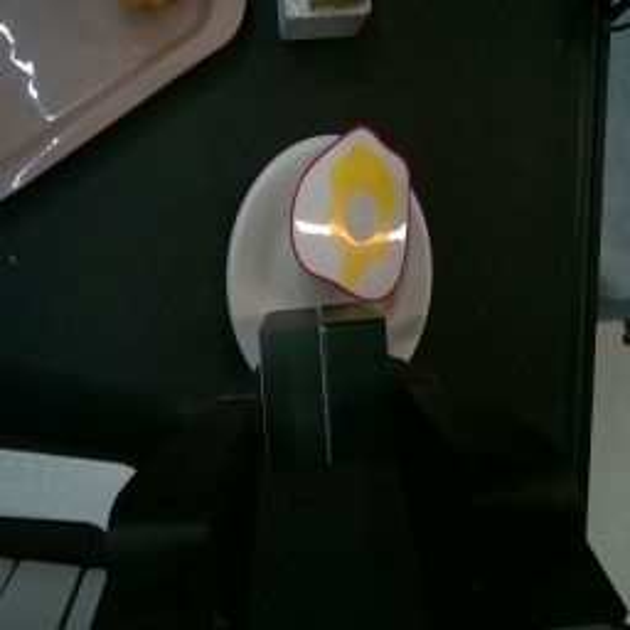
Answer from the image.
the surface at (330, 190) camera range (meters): 0.13
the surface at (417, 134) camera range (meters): 0.17
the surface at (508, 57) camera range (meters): 0.18
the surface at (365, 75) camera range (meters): 0.16
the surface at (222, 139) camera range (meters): 0.16
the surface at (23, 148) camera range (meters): 0.14
